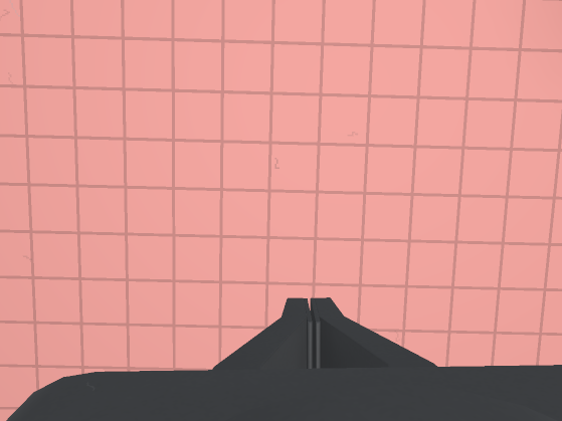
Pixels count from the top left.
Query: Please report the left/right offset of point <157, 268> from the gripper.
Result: Just about 6.4 cm to the left.
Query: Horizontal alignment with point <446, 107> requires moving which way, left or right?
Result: Right, as far as I can tell.
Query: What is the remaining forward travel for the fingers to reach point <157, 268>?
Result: I'd say 7.2 cm.
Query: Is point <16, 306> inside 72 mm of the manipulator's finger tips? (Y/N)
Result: N
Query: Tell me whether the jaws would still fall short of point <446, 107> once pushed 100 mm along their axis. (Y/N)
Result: N
